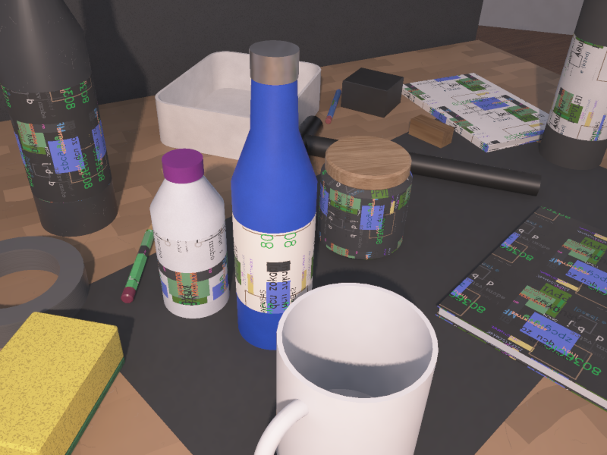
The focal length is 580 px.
[request] Please tell me the depth of the pen seen at <333, 106> as seen from the camera.
[A] 81.6cm [B] 49.6cm
[reply] [A]
[request] I'm wondering how far the jar seen at <364, 197> is from the book seen at <479, 111>.
[A] 132.1cm [B] 72.1cm [C] 39.4cm
[reply] [C]
[request] What is the depth value of the jar seen at <364, 197>?
[A] 80.9cm [B] 50.3cm
[reply] [B]
[request] Of the two, the book seen at <479, 111> and point <282, 172>, which one is farther back?
[A] point <282, 172> [B] the book seen at <479, 111>
[reply] [B]
[request] the depth at the block seen at <431, 130>?
[A] 74.1cm [B] 143.3cm
[reply] [A]
[request] From where this photo was taken, how far away is point <572, 43>?
[A] 141.6cm [B] 65.8cm
[reply] [B]
[request] Is point <419, 404> nearer the camera than point <414, 158>, or is it the reverse?
[A] point <419, 404> [B] point <414, 158>
[reply] [A]
[request] How far does the camera sit from point <458, 133>?
[A] 135.7cm [B] 77.7cm
[reply] [B]
